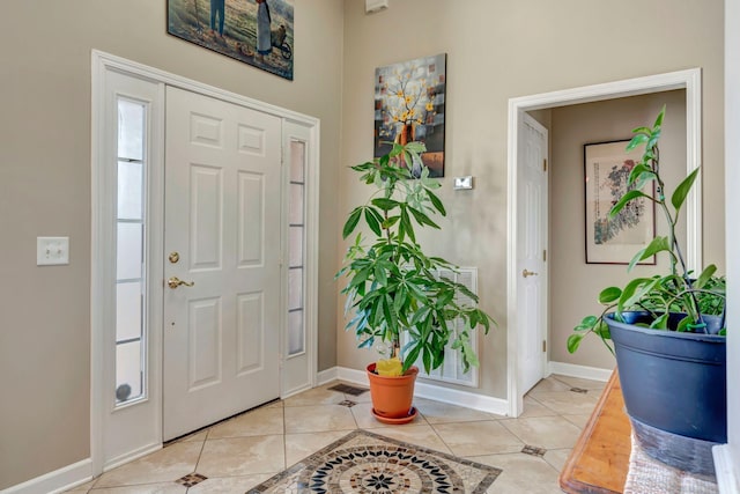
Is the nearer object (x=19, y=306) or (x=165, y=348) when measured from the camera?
(x=19, y=306)

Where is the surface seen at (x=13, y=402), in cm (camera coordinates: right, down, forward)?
(-154, 67, 206)

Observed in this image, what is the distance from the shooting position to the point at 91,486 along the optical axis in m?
2.25

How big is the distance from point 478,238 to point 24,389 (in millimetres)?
2657

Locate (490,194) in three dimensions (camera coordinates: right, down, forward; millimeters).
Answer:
(821, -353, 3236)

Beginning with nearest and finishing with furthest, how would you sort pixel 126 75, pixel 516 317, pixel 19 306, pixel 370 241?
pixel 19 306 < pixel 126 75 < pixel 516 317 < pixel 370 241

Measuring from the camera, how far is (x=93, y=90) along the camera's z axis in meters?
2.30

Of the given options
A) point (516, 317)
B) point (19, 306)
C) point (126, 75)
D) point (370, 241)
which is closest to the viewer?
point (19, 306)

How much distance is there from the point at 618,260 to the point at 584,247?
11.0 inches

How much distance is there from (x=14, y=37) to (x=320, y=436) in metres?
2.48

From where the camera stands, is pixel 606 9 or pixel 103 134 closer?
pixel 103 134

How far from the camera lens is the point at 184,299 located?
110 inches

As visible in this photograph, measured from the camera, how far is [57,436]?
2.21 meters

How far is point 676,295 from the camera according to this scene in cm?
82

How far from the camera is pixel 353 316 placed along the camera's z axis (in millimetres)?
3850

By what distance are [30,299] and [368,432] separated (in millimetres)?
1896

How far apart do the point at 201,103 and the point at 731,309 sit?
2827mm

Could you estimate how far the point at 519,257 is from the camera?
3229mm

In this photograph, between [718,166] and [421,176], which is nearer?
[718,166]

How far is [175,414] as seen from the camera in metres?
2.74

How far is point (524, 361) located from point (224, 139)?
2637 mm

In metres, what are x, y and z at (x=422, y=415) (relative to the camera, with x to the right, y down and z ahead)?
(0.35, 1.12, 3.16)

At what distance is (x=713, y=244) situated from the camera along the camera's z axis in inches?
97.7
